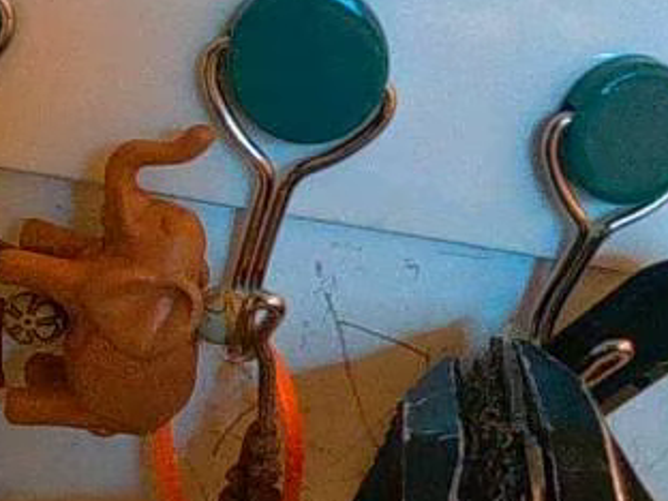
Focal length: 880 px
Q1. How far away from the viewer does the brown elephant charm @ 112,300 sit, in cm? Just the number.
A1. 9.8

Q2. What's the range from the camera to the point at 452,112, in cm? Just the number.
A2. 11.0

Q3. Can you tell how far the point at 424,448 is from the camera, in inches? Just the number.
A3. 3.4

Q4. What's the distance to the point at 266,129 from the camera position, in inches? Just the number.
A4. 4.0

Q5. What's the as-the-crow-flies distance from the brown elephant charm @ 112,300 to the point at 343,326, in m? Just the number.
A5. 0.035

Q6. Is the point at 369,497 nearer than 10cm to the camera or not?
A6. Yes

